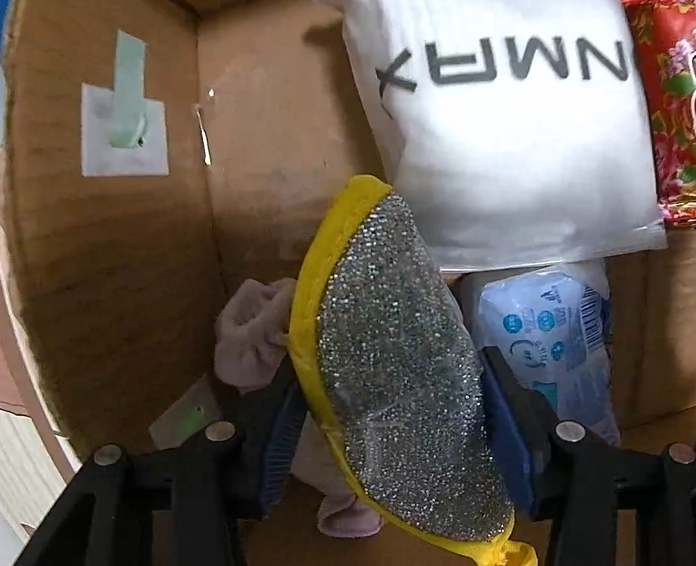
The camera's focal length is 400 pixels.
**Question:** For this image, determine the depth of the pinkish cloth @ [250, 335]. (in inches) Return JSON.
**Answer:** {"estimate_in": 4.6}

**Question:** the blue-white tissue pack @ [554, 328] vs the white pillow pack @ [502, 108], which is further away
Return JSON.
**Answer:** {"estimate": "blue-white tissue pack"}

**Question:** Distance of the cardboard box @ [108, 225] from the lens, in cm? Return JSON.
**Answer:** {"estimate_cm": 10.8}

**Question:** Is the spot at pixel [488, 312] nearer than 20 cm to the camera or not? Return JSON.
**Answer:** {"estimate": true}

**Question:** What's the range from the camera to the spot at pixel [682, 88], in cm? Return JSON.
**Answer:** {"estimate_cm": 9.6}

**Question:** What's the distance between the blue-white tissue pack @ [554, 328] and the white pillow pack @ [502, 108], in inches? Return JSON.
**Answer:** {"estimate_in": 3.0}

